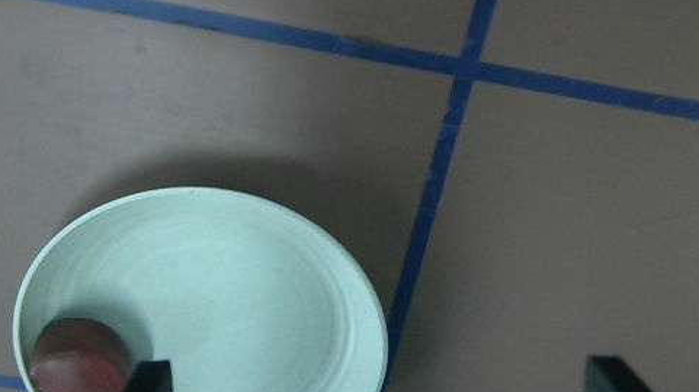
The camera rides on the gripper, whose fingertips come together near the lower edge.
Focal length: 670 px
Q: How far to go forward till I'm level with the dark bun?
[A] 5 cm
[B] 2 cm
[C] 18 cm
[D] 9 cm
A: [C] 18 cm
Q: the plate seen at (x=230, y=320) less than 20 cm from the end effector fingertips
[A] No
[B] Yes
A: [A] No
Q: Do we move right or left to line up with the dark bun?
[A] right
[B] left
A: [B] left
